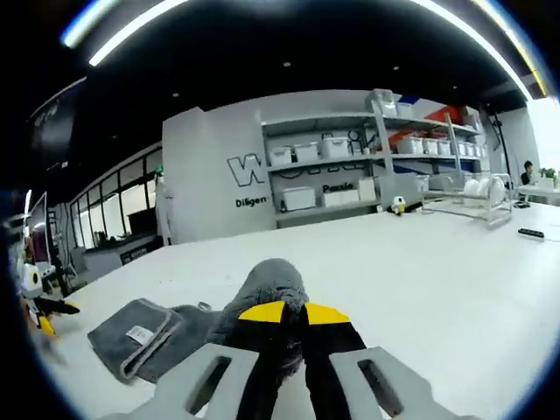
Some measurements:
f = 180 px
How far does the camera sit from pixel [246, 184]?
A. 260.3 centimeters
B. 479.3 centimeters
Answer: A
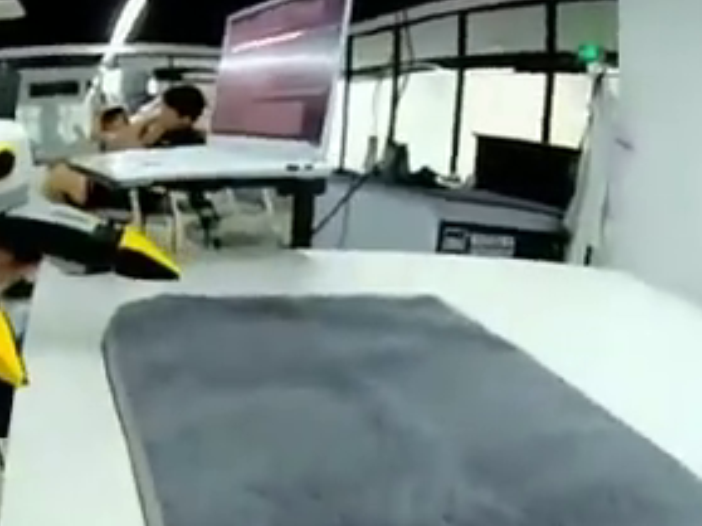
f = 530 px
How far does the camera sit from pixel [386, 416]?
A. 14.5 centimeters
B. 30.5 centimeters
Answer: B
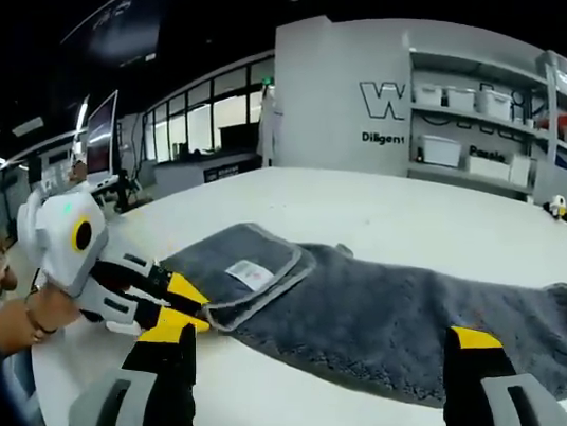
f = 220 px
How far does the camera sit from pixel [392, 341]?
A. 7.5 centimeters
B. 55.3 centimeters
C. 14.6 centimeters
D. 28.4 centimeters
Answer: C
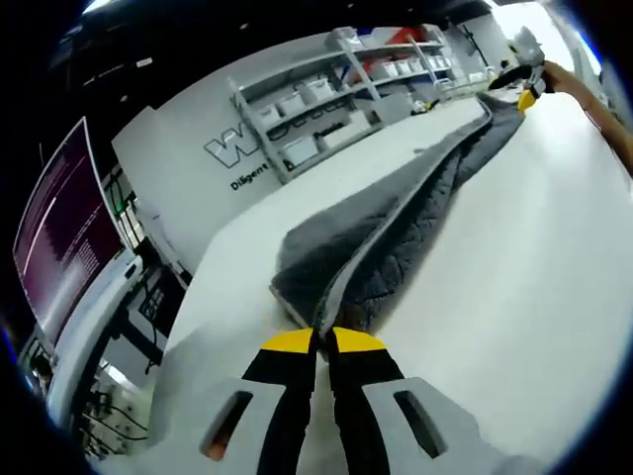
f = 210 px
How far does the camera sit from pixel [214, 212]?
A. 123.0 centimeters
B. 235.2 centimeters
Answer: B
